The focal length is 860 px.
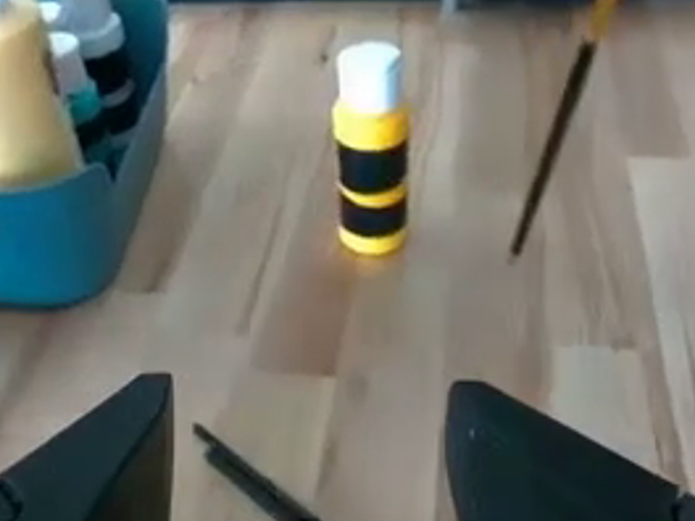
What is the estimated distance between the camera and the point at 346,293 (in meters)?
0.403

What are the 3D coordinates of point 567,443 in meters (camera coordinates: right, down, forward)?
(0.022, 0.018, 0.088)

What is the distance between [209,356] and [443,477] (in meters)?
0.116

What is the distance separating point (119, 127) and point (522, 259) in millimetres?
240

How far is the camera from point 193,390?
0.359 meters

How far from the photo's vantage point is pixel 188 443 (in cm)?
33.7

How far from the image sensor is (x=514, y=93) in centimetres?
53.4

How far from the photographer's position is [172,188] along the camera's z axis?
47.3 centimetres

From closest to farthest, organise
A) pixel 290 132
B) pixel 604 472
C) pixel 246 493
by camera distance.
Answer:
pixel 604 472 < pixel 246 493 < pixel 290 132

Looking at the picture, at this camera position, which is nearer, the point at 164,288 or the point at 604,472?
the point at 604,472

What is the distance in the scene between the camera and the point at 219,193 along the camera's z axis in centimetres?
46.9

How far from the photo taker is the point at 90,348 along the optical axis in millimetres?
380

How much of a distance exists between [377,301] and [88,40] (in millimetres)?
214

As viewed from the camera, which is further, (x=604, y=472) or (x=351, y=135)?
(x=351, y=135)

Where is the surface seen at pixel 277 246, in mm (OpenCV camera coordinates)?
(-37, -7, 433)

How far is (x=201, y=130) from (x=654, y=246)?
0.863 ft

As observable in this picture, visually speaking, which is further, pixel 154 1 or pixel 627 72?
pixel 627 72

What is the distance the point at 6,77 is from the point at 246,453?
7.08 inches

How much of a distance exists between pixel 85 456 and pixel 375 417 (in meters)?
0.274

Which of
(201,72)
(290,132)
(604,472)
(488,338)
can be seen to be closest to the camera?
(604,472)

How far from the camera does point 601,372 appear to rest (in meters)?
0.361

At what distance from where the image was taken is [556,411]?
1.135 feet

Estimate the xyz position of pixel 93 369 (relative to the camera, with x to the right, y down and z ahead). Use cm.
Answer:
(-11.4, 4.9, 37.0)
